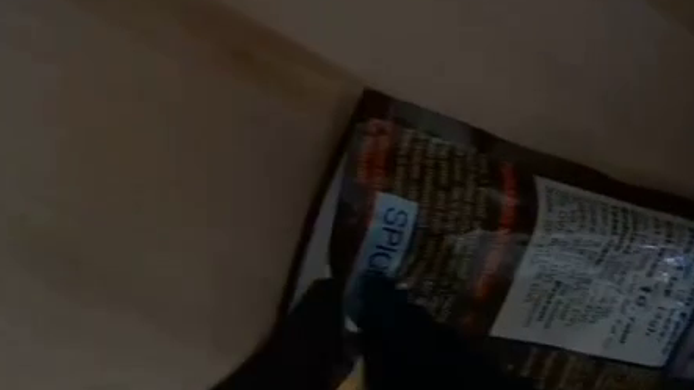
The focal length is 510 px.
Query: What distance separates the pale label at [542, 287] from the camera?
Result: 119mm
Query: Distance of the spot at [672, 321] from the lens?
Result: 131mm
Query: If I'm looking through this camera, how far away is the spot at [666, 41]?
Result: 125mm
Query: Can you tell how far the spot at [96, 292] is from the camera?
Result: 107mm
